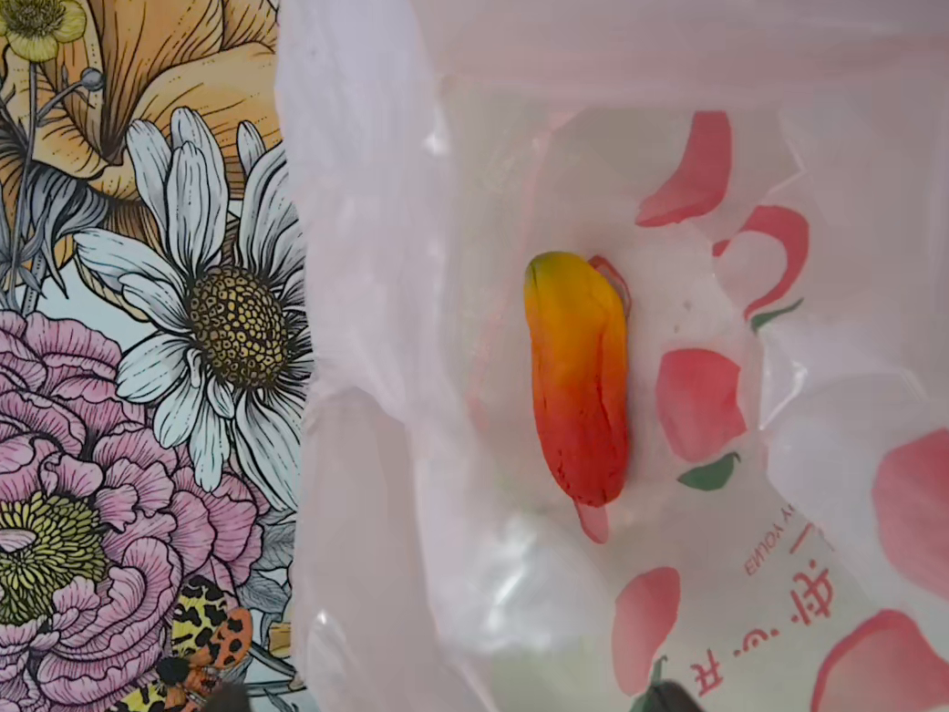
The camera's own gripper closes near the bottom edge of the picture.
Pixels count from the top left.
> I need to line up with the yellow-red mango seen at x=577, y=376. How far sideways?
0.063m to the right, roughly.
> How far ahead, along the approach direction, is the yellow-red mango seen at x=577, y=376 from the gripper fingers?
Still 0.208m.
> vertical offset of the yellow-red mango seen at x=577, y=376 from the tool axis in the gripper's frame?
Move the gripper 0.057m down.
